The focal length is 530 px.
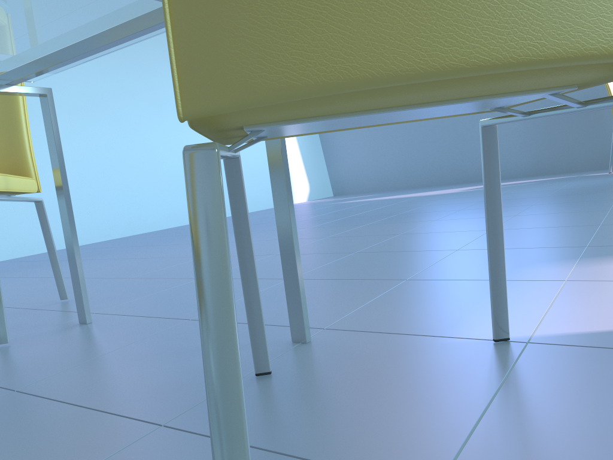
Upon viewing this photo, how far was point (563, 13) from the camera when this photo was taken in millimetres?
335

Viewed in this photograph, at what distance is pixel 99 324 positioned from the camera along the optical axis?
4.06 feet

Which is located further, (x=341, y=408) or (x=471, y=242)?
(x=471, y=242)

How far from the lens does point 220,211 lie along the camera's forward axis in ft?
1.14

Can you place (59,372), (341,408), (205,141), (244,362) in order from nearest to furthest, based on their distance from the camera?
(341,408), (244,362), (59,372), (205,141)

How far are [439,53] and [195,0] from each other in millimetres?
158

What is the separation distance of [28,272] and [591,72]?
2.56m

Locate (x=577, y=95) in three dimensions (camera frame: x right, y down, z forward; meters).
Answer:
(2.35, -1.17, 4.60)

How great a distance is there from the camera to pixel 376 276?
1382 millimetres

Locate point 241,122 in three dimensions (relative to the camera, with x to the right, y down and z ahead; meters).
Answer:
(-0.05, -0.08, 0.41)

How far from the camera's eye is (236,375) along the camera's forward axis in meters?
0.34

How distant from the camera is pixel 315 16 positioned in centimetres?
33

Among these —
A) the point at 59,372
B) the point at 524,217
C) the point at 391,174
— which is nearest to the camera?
the point at 59,372

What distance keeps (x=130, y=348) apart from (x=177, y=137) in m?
3.54

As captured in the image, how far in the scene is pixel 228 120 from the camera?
0.39 metres

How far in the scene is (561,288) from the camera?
41.4 inches

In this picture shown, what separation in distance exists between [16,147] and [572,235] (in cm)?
164

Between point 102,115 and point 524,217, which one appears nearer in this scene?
point 524,217

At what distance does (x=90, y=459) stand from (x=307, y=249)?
148cm

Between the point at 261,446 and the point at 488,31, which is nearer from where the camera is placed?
the point at 488,31

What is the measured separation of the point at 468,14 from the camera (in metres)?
0.33

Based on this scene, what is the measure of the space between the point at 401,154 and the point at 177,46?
5.38 m

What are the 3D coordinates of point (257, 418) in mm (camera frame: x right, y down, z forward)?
(-60, 229, 646)
